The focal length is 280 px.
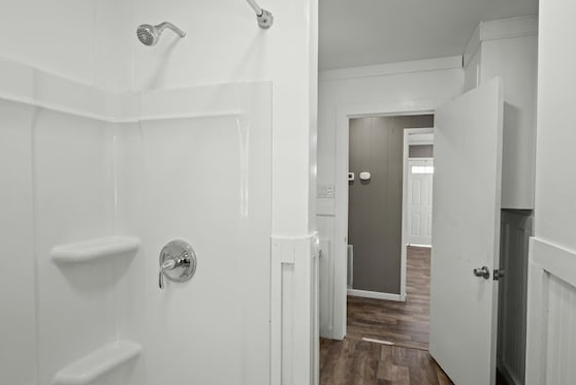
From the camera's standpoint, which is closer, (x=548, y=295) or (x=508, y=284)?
(x=548, y=295)

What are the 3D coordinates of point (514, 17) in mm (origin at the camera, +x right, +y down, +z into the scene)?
(1433, -1107, 1645)

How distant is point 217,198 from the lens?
3.51ft

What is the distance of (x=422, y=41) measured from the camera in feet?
6.52

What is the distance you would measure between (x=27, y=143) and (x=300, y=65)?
0.93 metres

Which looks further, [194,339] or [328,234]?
[328,234]

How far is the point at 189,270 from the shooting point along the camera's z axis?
111 cm

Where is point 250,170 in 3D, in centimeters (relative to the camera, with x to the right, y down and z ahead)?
(-14, -8, 104)

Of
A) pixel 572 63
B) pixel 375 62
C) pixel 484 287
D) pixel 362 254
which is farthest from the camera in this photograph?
pixel 362 254

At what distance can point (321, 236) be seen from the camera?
2.62 m

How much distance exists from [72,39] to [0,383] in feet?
3.78

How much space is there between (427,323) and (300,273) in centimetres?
246

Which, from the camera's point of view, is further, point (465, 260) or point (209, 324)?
point (465, 260)

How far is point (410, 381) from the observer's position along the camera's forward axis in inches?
75.0

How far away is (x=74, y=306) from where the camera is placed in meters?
1.07

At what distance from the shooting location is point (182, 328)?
3.70 ft

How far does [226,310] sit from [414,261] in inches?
186

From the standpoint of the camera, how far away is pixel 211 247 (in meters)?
1.08

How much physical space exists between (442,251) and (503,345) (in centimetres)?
82

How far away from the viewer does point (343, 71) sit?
8.26 feet

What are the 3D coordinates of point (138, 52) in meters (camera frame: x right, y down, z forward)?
(-0.63, -0.60, 1.21)

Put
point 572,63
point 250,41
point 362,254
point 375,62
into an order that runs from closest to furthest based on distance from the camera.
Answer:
point 572,63 → point 250,41 → point 375,62 → point 362,254

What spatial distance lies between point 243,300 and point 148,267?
0.45 metres
